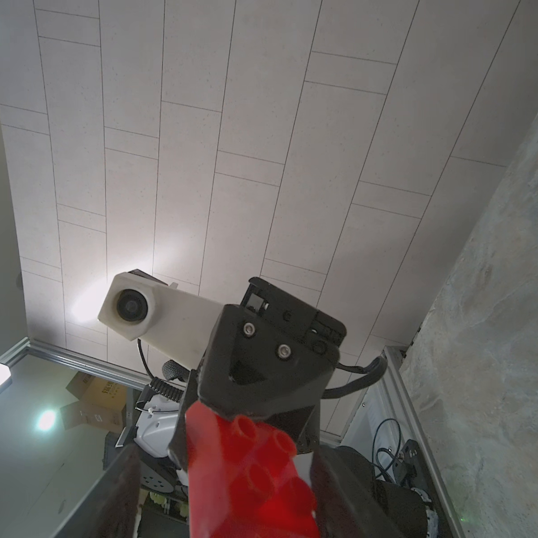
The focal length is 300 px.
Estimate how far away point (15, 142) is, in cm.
67.5
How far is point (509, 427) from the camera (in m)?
0.32
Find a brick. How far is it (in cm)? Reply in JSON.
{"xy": [252, 475], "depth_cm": 8.6}
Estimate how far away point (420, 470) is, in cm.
42.6
